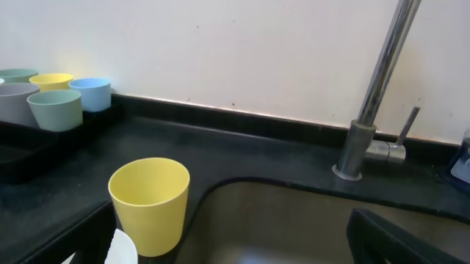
gripper pushed 10 cm where it points... still short of the faucet at x=374, y=111? Yes
Where is the faucet at x=374, y=111 left-right relative to the gripper fingers, and how far (centimetres)? No need to be exact. Roughly 21 cm to the right for the faucet at x=374, y=111.
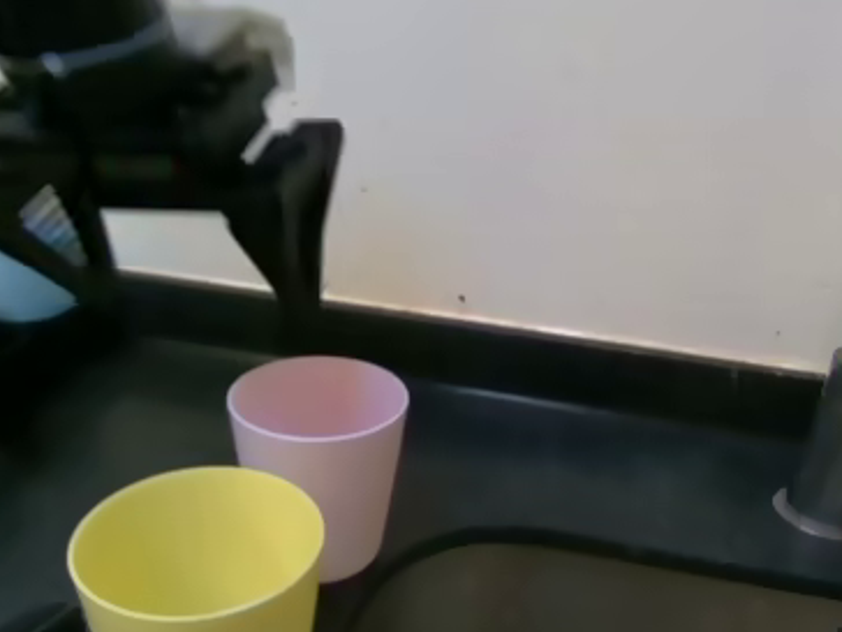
gripper pushed 41 cm where it points... still short of the pink cup at x=320, y=454? No
Where is the pink cup at x=320, y=454 left-right relative to the gripper fingers, and how far (centimetres)? No need to be exact. Roughly 6 cm to the left for the pink cup at x=320, y=454.
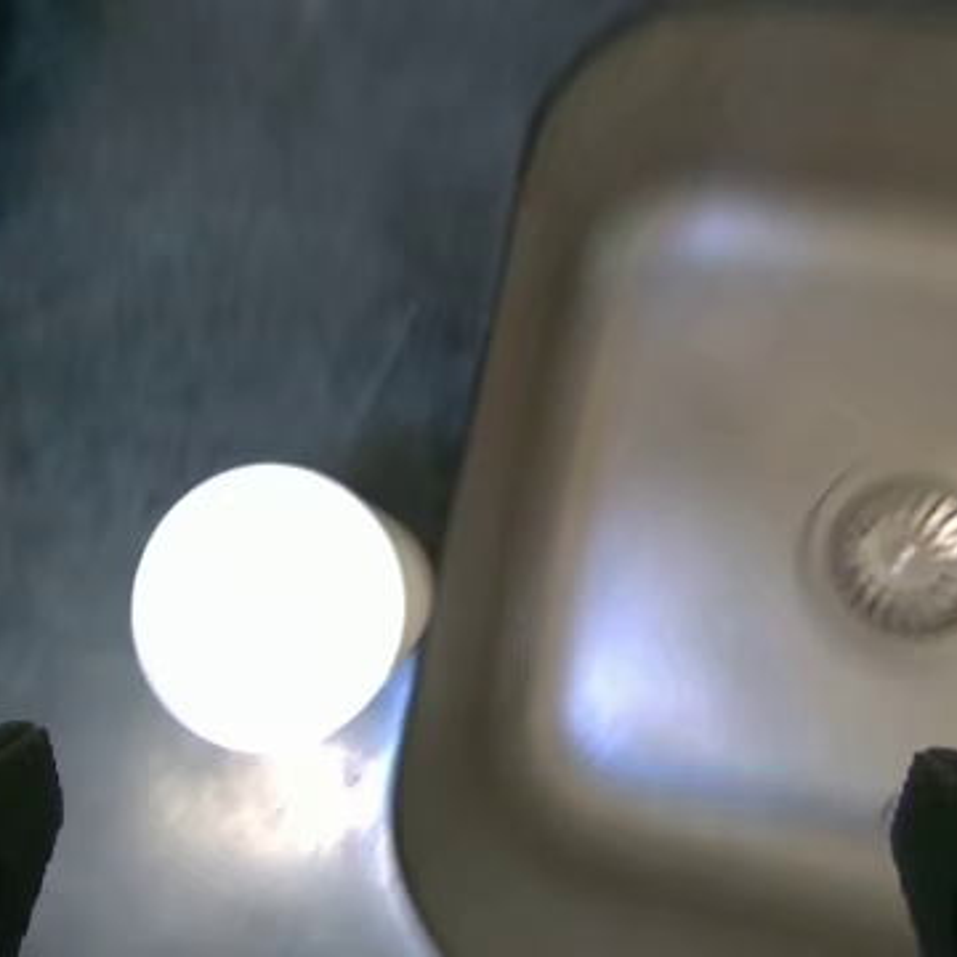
gripper pushed 6 cm where it points... still short of the white cup? Yes
Where is the drain left-right relative to the gripper fingers, and how far (centimetres)? No need to be exact. Roughly 14 cm to the right for the drain.
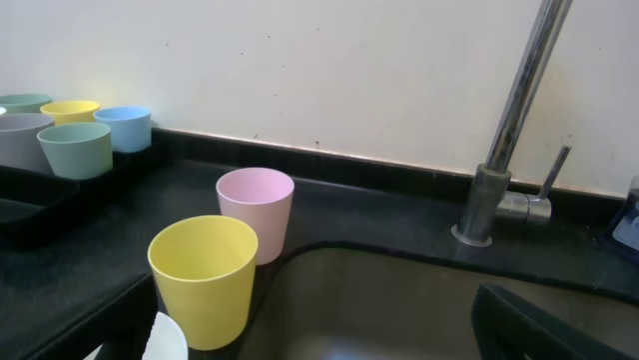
gripper pushed 10 cm where it points... still short of the pink cup? Yes
Where is the faucet left-right relative to the gripper fingers, and how far (centimetres)? No need to be exact. Roughly 21 cm to the right for the faucet.
